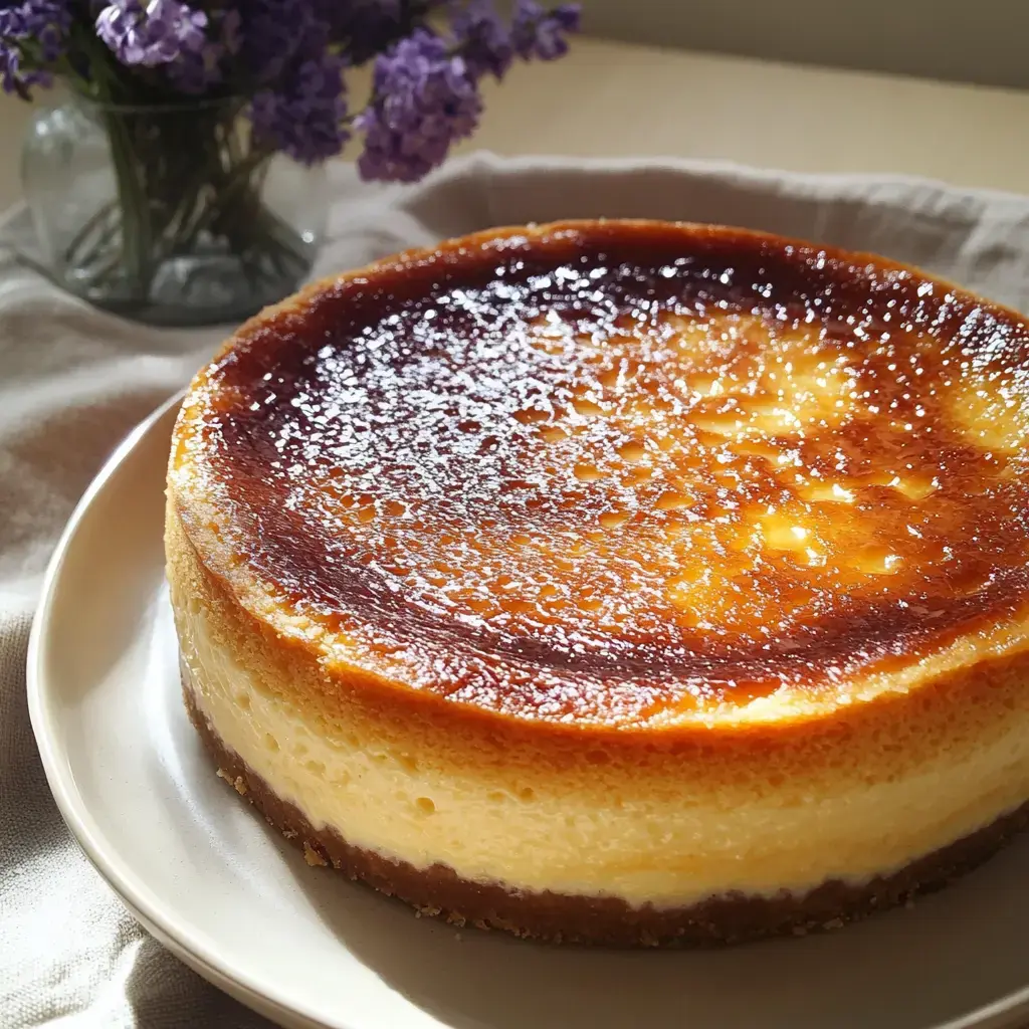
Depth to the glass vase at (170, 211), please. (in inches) 24.9 inches, roughly.
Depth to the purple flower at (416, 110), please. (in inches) 23.6 inches, roughly.
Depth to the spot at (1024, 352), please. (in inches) 20.9 inches, roughly.
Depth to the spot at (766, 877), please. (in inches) 17.3 inches, roughly.
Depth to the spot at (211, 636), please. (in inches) 18.3 inches, roughly.
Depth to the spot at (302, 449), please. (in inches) 19.9 inches, roughly.
